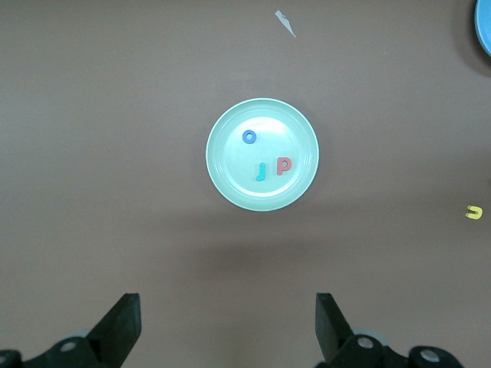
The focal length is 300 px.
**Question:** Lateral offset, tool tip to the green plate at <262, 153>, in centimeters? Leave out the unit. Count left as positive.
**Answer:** -3.7

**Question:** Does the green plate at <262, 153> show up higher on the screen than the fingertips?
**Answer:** yes

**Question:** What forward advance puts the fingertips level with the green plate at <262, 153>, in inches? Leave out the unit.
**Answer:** 15.2

